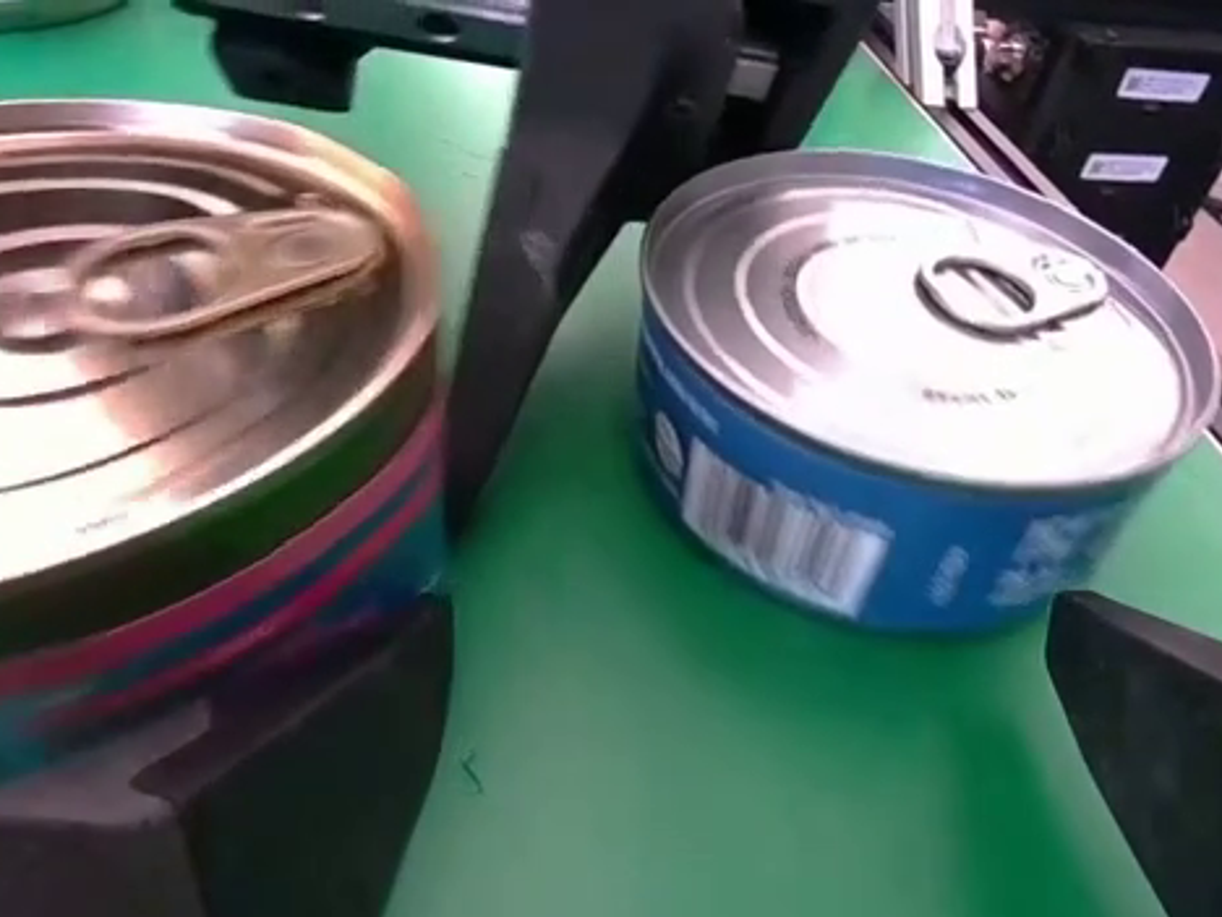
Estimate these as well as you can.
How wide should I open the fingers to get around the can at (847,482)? 6.7 centimeters.
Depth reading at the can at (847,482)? 9.8 centimeters.
